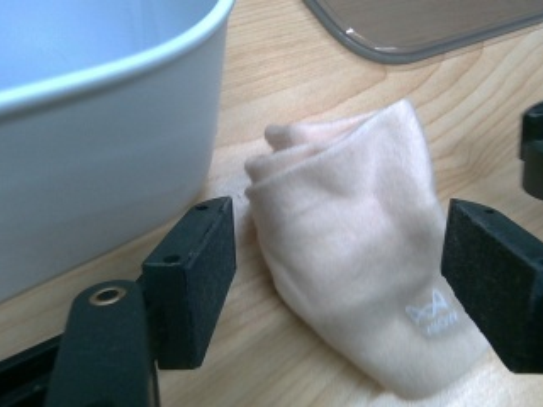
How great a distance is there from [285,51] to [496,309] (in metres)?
0.158

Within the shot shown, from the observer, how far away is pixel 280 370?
4.62 inches

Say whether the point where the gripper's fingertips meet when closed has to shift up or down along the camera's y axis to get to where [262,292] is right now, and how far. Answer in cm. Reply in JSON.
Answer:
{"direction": "down", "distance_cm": 2.3}

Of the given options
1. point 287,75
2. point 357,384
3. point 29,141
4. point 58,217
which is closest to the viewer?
point 29,141

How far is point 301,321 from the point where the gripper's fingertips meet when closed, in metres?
0.037

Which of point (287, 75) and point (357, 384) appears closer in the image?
point (357, 384)

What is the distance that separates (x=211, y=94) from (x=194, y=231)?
3.4cm

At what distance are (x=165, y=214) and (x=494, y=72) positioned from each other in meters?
0.209

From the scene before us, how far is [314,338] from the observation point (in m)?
0.123

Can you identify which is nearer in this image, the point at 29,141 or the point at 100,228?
the point at 29,141

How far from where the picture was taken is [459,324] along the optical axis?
0.095 metres

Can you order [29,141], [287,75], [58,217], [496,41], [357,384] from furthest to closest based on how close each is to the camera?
1. [496,41]
2. [287,75]
3. [357,384]
4. [58,217]
5. [29,141]

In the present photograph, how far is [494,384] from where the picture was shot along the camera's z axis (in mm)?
125

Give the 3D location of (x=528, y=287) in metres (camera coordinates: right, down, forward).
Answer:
(0.046, 0.015, 0.061)

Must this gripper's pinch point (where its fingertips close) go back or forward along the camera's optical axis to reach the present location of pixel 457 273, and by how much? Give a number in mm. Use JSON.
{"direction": "back", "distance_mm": 27}

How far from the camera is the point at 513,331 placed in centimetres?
6.5

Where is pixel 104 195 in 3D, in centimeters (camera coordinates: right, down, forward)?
(-4.0, -0.2, 9.3)

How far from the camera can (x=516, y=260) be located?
0.212ft

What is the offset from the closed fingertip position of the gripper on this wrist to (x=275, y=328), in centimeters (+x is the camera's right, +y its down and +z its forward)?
(-1.8, 3.4, 1.1)

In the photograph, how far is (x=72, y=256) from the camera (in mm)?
113

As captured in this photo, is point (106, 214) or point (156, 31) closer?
point (106, 214)

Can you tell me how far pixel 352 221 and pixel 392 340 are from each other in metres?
0.033

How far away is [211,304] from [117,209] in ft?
0.134

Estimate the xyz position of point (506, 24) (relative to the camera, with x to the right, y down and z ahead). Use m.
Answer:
(0.162, -0.124, 0.239)

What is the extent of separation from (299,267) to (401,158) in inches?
1.55

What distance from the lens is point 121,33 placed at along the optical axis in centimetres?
14.1

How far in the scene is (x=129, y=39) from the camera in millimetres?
144
